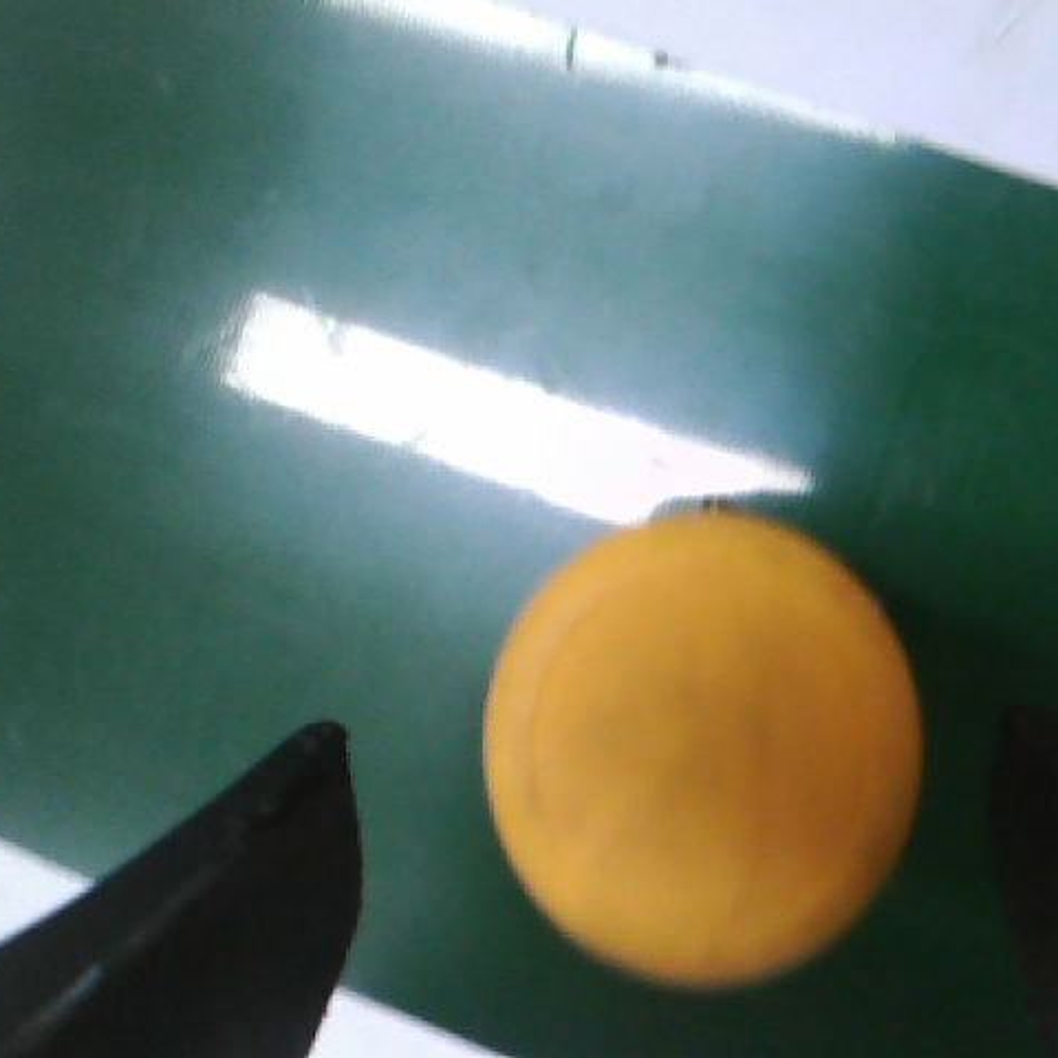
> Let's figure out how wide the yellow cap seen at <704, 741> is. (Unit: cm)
4.9 cm.
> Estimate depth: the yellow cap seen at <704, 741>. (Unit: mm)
112 mm.
